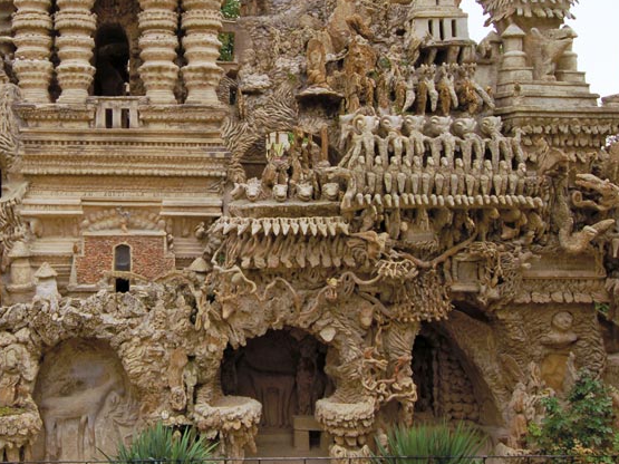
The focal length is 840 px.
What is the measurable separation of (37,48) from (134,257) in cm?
437

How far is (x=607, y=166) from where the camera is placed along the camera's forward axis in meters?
16.8

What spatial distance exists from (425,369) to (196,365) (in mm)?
5357

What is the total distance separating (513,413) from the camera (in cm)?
1616

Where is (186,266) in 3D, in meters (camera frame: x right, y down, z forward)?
(-2.28, 0.63, 15.49)

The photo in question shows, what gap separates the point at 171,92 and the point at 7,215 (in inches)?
151

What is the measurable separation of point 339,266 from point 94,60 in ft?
25.4

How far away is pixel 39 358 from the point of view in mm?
14036

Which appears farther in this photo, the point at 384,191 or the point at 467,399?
the point at 467,399

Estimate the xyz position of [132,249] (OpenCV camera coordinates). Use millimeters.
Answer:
(-3250, 323, 15189)

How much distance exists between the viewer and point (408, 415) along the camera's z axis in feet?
51.6

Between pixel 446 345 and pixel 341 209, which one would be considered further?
pixel 446 345

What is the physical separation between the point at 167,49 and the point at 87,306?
16.5 feet

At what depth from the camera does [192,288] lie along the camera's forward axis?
1471cm

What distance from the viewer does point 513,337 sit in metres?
16.3

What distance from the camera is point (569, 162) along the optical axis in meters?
16.3

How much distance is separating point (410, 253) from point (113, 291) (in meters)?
5.31

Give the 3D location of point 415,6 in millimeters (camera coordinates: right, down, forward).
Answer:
(2102, -4533, 16985)

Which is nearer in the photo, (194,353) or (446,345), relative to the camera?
(194,353)

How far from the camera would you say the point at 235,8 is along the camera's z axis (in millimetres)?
34022

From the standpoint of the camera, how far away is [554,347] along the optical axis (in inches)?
649
